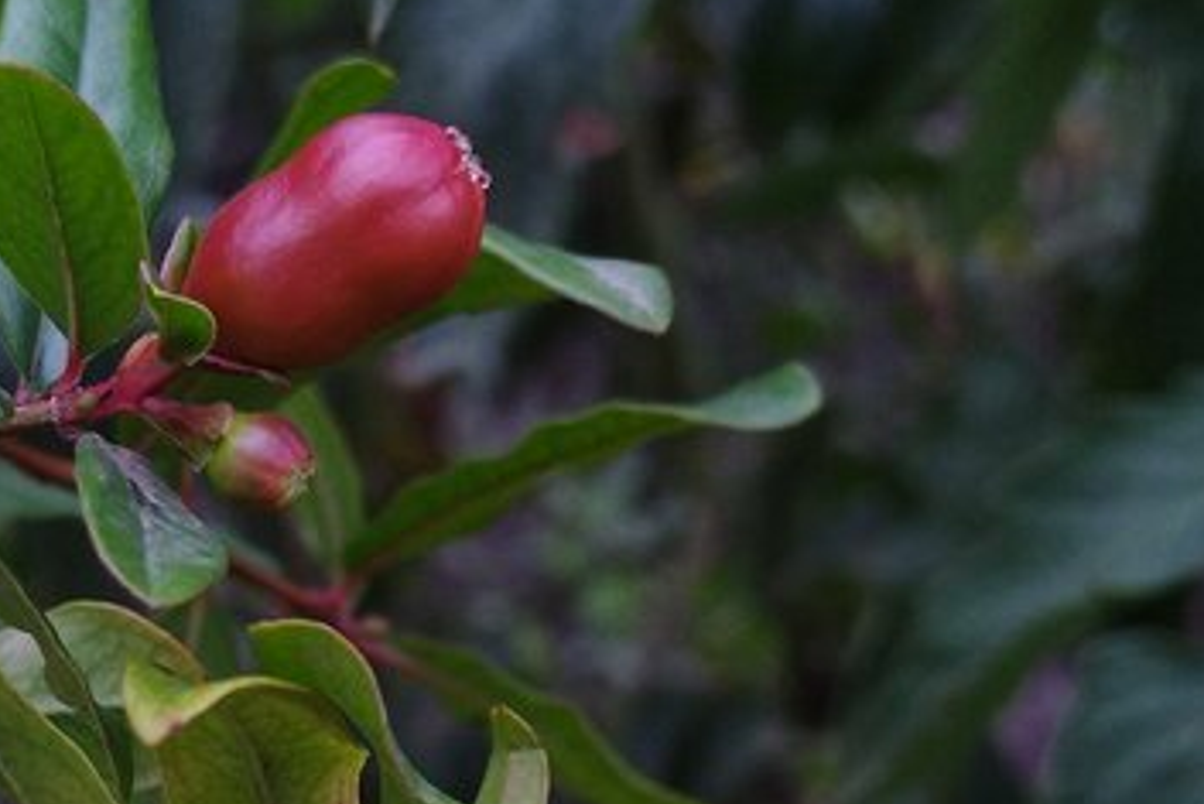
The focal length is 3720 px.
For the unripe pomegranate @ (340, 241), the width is 1.6 centimetres.
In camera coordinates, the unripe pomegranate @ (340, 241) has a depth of 28.7 centimetres.
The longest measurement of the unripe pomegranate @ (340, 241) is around 2.4 centimetres.
